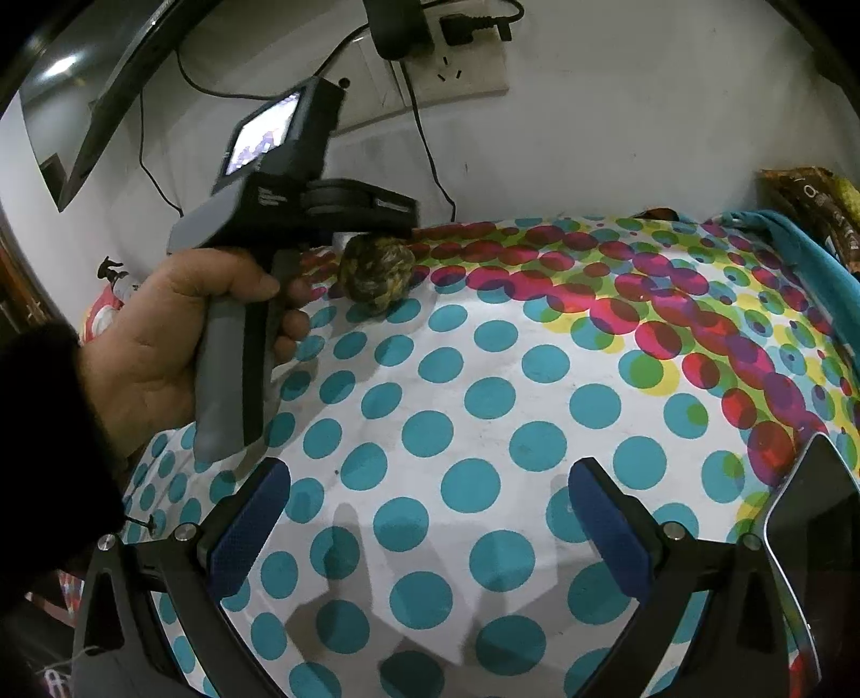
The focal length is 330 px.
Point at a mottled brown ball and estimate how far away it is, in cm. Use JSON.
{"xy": [377, 274], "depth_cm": 20.1}
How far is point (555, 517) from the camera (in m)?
0.11
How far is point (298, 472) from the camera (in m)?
0.16
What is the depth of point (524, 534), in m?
0.11
